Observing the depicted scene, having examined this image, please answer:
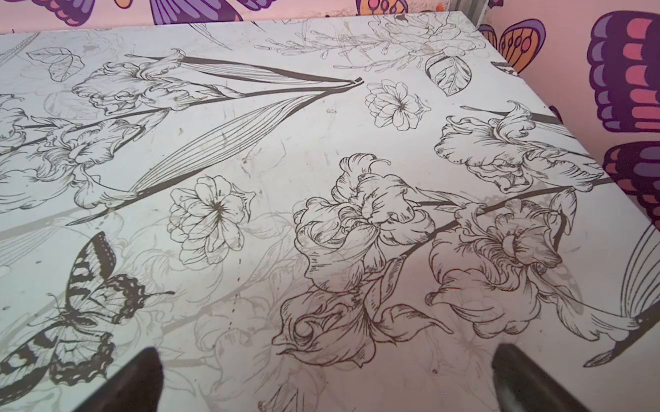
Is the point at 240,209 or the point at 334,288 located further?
the point at 240,209

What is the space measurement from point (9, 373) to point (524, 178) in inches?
12.83

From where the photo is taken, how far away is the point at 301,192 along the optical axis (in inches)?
9.30

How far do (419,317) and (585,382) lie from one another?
8.4 cm

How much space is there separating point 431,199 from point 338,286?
3.60 inches

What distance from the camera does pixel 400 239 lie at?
0.219 metres

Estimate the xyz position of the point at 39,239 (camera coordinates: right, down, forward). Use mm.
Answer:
(-175, 18, 205)

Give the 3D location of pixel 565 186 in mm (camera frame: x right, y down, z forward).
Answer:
(176, -14, 253)

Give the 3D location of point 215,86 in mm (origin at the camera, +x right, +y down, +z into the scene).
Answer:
(-104, -102, 299)

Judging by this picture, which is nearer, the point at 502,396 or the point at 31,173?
the point at 502,396

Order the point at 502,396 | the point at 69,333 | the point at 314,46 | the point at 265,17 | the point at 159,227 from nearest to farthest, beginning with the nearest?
the point at 502,396, the point at 69,333, the point at 159,227, the point at 314,46, the point at 265,17

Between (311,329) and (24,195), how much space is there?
207 mm

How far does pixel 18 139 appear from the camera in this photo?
0.817ft

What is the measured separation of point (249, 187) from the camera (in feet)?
0.774

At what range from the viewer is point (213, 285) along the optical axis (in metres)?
0.195

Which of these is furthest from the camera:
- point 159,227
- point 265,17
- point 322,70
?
point 265,17

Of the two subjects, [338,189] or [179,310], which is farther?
[338,189]

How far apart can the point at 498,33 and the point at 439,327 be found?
0.371m

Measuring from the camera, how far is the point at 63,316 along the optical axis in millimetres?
181

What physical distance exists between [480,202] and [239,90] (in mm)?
218

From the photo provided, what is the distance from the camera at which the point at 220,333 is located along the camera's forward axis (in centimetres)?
18.1

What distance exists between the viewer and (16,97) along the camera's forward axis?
27.6cm

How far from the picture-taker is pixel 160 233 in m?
0.211
